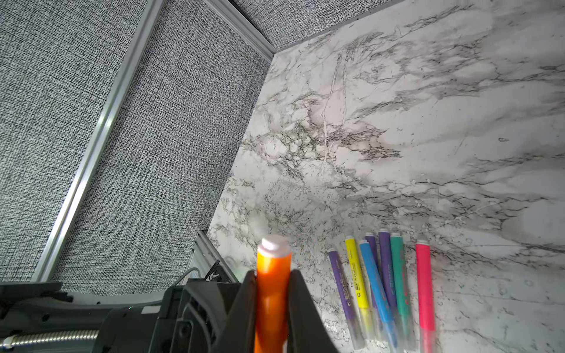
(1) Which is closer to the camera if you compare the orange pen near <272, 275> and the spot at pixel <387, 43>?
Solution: The orange pen near <272, 275>.
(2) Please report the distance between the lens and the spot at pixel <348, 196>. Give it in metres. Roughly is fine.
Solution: 0.38 metres.
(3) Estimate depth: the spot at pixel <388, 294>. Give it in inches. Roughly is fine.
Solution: 11 inches.
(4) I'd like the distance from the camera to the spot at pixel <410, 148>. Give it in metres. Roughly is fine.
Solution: 0.32 metres.
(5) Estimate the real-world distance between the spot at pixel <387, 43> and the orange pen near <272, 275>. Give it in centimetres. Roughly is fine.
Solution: 50 centimetres.
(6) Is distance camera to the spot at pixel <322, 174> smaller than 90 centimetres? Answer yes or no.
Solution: Yes.
